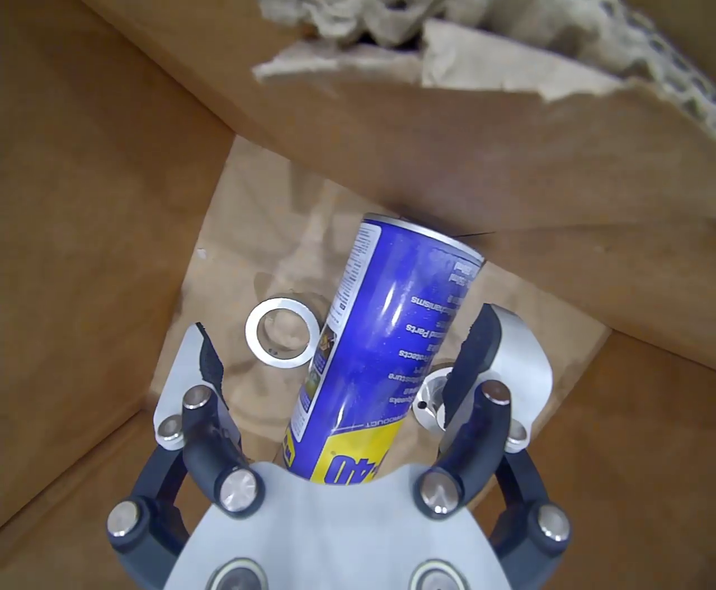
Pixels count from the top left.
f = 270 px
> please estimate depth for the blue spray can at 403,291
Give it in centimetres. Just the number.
12.7
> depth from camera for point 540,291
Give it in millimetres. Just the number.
183
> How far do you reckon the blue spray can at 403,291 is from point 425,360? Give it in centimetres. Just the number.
4.1
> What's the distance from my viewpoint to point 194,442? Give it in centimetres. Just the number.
6.7
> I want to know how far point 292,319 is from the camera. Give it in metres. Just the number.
0.192
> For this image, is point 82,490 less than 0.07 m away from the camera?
nope
